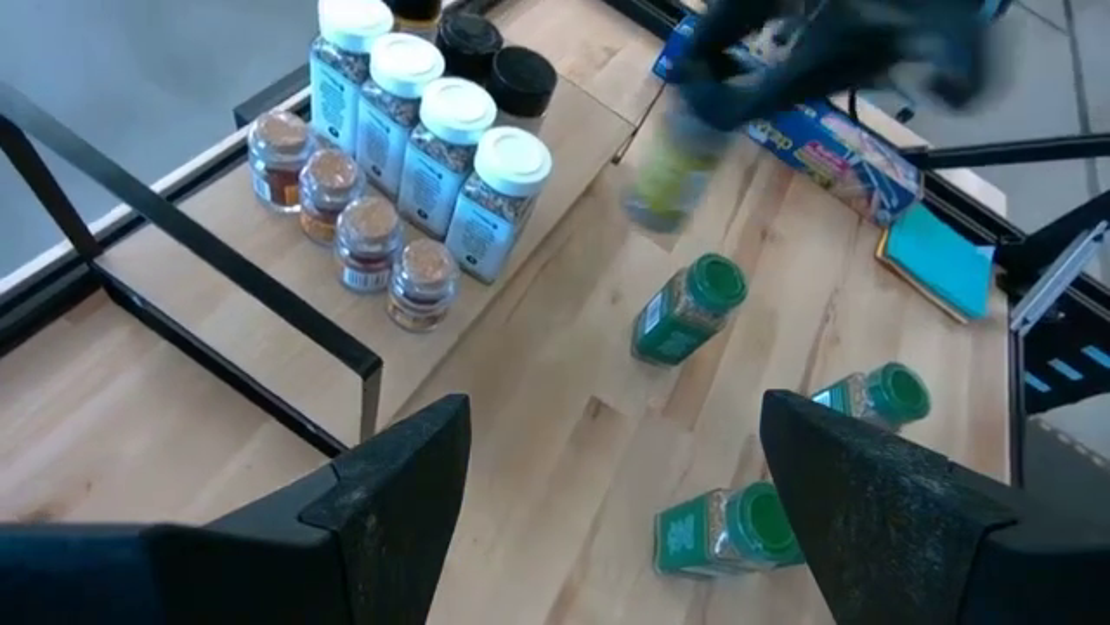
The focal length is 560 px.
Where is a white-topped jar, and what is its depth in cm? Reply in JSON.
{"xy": [457, 105], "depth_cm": 33.3}
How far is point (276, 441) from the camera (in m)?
0.36
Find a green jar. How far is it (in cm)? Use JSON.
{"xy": [880, 396], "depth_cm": 41.2}
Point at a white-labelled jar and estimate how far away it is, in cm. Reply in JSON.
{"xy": [406, 59], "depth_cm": 34.1}
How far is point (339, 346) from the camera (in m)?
0.21
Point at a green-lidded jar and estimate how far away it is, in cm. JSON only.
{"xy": [684, 315], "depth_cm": 41.5}
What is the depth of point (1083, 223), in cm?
66.1
